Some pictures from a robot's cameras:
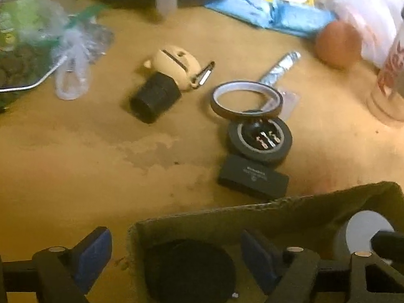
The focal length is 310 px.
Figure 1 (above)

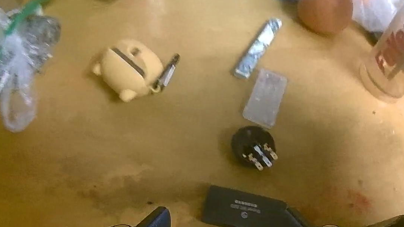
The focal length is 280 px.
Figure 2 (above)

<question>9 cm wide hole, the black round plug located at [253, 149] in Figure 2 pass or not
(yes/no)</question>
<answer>yes</answer>
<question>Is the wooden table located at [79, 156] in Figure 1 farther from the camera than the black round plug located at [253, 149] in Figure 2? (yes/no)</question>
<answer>yes</answer>
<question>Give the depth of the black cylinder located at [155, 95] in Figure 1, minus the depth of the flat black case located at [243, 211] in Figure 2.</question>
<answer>10.7 cm</answer>
